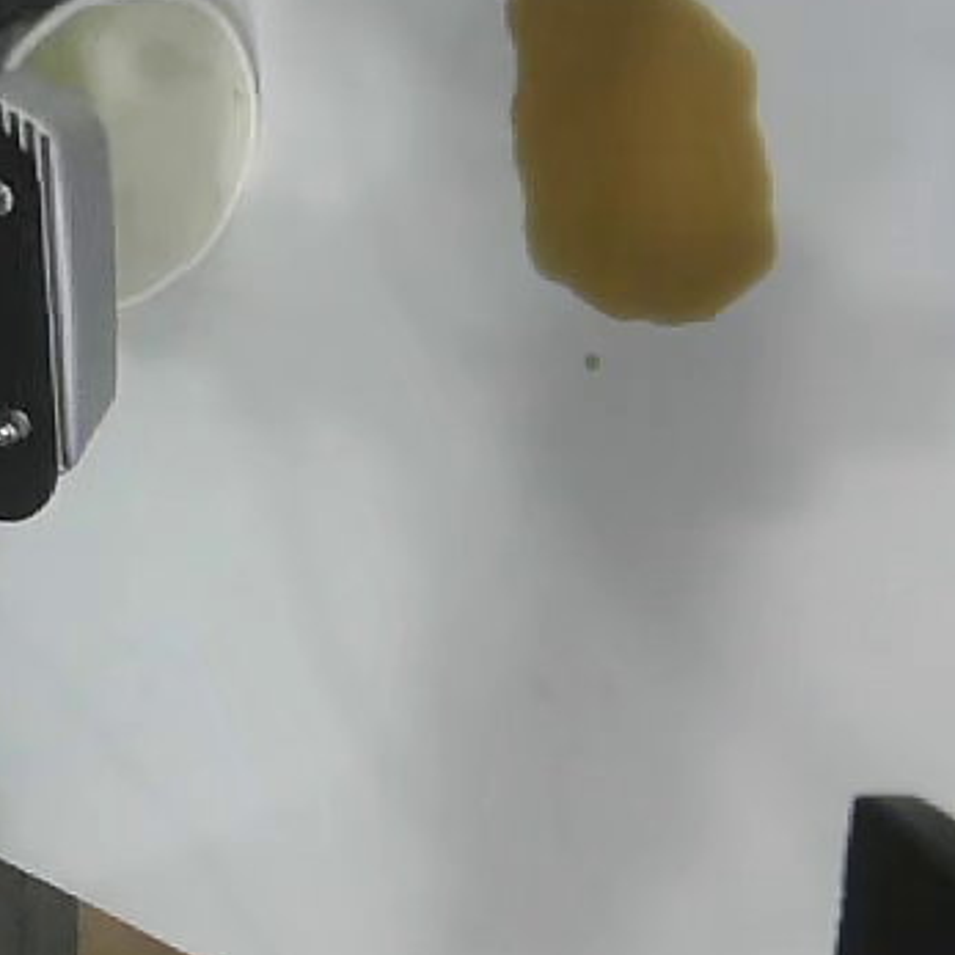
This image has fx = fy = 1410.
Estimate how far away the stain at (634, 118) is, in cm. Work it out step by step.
True span ≈ 5.8 cm
Opposite edges: (516, 129), (755, 107)
Span in the image = sqrt((755 - 516)^2 + (129 - 107)^2) = 240 px
Depth = focal length * true span / span in the image = 1410 * 5.8 / 240 = 34.1 cm
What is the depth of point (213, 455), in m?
0.411
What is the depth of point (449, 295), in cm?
36.3
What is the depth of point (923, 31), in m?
0.294
